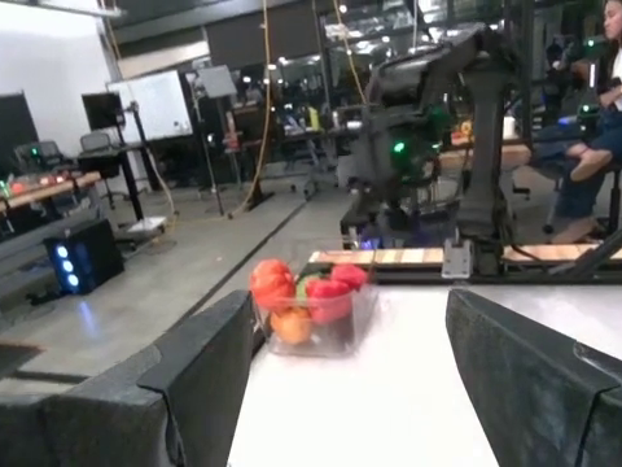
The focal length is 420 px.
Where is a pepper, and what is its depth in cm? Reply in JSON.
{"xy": [328, 292], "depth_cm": 67.7}
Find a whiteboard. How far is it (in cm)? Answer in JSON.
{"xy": [156, 91], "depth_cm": 450.8}
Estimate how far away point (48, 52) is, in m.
4.59
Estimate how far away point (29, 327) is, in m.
2.90
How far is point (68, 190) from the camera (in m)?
3.28
